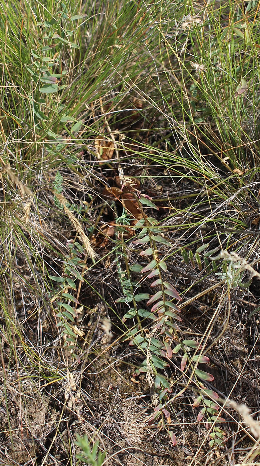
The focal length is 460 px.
Q: Is it more than 30 cm from the camera to the dry straw @ x=76, y=226?
A: Yes
Q: From the camera, how far is the spot at x=213, y=297? In cm, please.
A: 51.1 cm
Q: Give the depth of the spot at x=112, y=392 relative to the camera. In cm, please.
A: 48.9 cm
Q: Estimate depth: the spot at x=253, y=240. In cm, please.
A: 49.3 cm
Q: Roughly how far is the dry straw @ x=76, y=226 from the spot at x=36, y=152 in the actual scene? In cm, please.
A: 12.2 cm
Q: Kindly provide the distance between the spot at x=112, y=392 and the spot at x=213, y=297. In cm, please.
A: 15.0 cm
